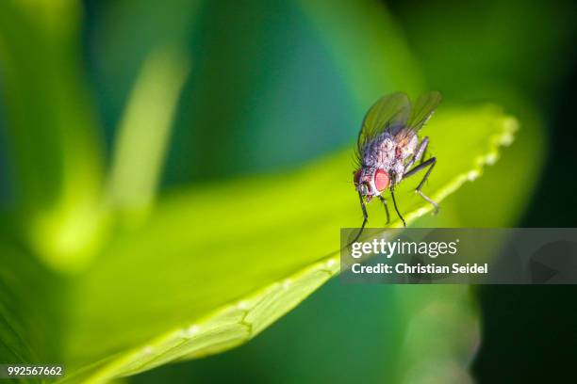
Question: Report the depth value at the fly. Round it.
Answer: 0.05 meters

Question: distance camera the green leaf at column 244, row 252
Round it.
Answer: 0.04 meters

